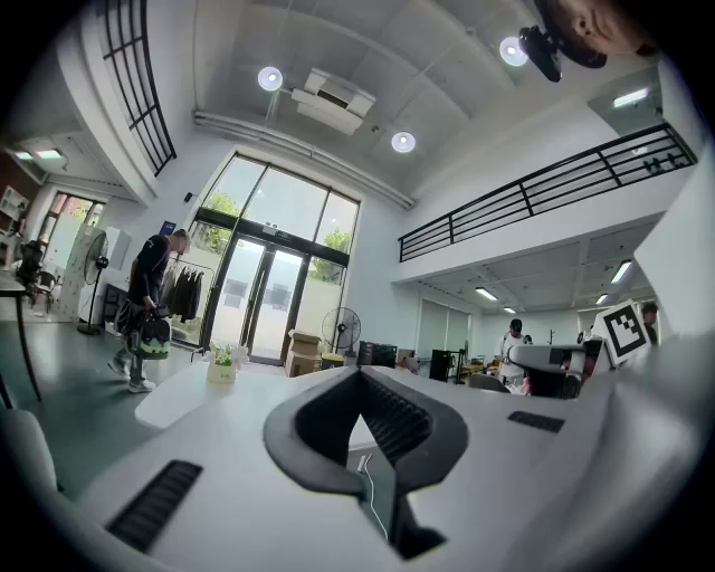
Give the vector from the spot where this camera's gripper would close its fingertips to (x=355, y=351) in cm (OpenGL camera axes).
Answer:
(-5.0, -132.9, -330.4)

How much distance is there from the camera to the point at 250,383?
0.634 meters

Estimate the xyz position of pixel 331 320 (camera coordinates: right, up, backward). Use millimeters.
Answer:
(-586, -761, -3658)

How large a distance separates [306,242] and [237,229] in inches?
58.63

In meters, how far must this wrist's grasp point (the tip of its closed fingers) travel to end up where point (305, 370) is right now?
2.800

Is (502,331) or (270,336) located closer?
(270,336)

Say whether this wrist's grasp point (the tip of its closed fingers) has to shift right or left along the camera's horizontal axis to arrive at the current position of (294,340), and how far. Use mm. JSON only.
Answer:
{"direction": "left", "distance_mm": 1127}

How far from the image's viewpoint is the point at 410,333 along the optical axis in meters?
4.303

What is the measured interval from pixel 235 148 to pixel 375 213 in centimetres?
397.8

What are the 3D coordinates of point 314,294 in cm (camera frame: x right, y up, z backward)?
(-93.8, -19.0, -359.0)

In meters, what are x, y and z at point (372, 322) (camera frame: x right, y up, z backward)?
(0.337, -0.839, -3.797)

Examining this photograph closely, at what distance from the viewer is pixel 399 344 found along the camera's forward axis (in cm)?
406.9

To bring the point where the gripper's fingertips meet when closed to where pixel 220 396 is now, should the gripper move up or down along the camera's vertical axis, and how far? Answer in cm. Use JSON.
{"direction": "down", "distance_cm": 34.6}

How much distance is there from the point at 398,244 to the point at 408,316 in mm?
2013

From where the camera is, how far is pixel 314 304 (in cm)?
355.5

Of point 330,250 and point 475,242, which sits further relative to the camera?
point 330,250

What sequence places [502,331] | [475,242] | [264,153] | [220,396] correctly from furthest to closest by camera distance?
[502,331] → [264,153] → [475,242] → [220,396]

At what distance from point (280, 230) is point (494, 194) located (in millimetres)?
4354

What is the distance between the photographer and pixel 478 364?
551.5cm

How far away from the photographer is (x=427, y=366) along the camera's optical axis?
3710 mm

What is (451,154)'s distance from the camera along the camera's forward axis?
3420 mm

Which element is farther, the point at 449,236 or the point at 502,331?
the point at 502,331

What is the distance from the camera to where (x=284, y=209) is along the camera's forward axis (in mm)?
3521

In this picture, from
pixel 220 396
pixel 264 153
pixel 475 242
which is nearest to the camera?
pixel 220 396

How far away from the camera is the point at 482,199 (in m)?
2.642

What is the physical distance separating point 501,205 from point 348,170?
351.6 centimetres

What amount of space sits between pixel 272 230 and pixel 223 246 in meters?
1.033
